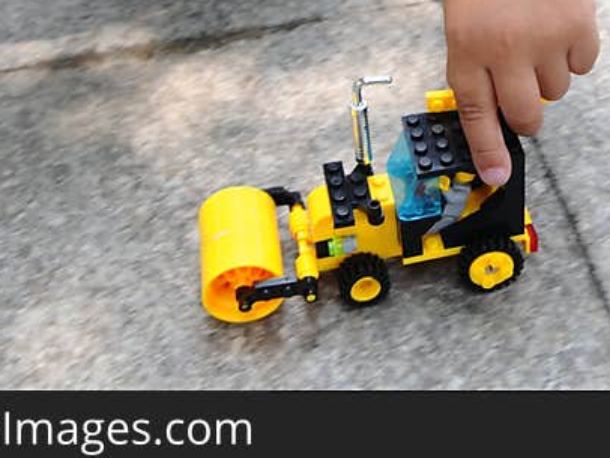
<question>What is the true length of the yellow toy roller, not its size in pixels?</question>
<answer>13.4 cm or so.</answer>
